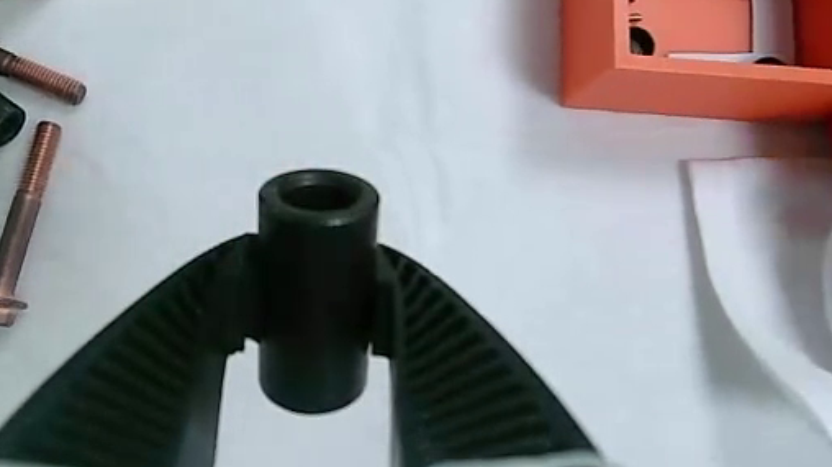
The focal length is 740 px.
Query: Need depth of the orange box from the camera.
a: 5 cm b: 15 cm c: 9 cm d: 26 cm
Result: d
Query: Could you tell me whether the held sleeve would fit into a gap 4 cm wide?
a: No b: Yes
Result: b
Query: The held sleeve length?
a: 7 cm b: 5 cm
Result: b
